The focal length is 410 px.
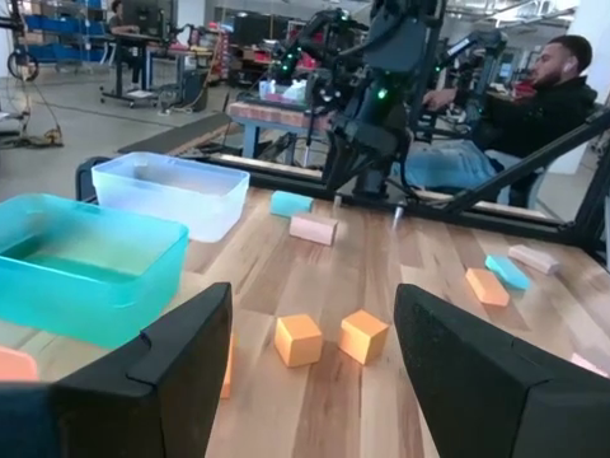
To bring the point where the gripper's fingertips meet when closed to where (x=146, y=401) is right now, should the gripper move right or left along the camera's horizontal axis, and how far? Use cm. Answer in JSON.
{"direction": "left", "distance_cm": 2.4}

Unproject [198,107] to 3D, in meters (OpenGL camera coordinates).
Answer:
(-1.257, 1.431, -4.803)

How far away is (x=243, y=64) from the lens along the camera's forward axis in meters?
4.559

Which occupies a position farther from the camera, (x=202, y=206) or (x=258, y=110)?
(x=258, y=110)

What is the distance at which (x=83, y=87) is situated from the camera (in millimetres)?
4916

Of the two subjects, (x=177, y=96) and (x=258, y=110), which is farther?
(x=177, y=96)

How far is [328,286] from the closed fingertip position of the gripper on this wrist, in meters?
0.364

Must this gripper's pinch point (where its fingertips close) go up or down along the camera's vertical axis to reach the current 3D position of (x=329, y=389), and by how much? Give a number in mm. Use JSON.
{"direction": "down", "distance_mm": 108}

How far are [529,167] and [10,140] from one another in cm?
401.5

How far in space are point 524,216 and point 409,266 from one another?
32.7 cm

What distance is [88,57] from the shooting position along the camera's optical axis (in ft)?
14.349

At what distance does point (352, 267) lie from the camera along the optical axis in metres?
0.522

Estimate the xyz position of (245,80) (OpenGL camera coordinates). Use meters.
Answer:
(-0.697, 1.730, -4.791)

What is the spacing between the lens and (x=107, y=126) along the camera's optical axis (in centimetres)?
415.6

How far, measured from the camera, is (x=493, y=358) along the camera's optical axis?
2.76 inches

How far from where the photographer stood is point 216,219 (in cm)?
50.9

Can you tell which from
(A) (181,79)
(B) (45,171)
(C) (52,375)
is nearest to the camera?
(C) (52,375)

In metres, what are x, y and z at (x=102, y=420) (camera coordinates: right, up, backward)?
(-0.020, -0.019, -0.039)

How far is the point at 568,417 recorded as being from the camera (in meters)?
0.056

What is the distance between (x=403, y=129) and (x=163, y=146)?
319.0cm

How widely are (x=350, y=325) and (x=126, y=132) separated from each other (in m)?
4.275

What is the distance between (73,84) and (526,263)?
18.493ft

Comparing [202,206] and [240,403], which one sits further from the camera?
[202,206]

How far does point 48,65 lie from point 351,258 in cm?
529.4

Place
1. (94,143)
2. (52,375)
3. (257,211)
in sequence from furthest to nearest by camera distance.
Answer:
(94,143) → (257,211) → (52,375)

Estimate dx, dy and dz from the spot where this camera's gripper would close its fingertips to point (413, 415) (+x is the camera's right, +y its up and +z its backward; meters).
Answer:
(0.078, -0.122, -0.207)

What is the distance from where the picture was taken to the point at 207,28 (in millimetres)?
4296
